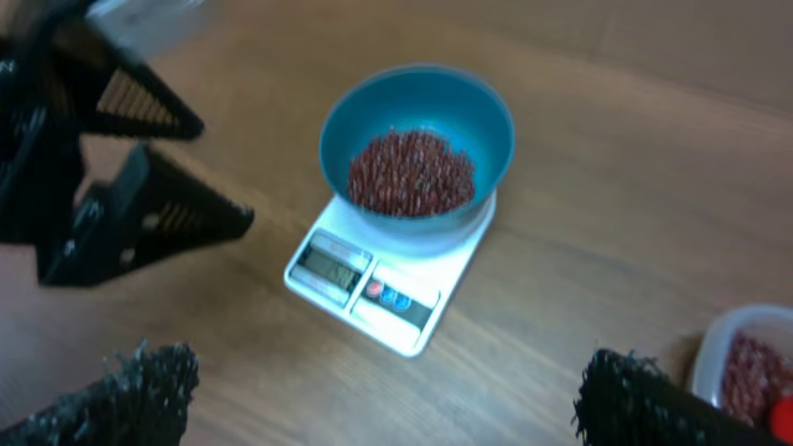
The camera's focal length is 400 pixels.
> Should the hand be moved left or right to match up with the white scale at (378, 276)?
left
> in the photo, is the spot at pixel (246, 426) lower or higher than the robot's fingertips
lower
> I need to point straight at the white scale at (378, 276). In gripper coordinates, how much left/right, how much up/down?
left by 1.5 centimeters / down by 13.3 centimeters
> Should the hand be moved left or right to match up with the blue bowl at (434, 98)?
right
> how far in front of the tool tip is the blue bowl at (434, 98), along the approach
34.7 centimeters
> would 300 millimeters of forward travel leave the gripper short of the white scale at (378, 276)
no
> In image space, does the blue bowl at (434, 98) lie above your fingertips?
yes
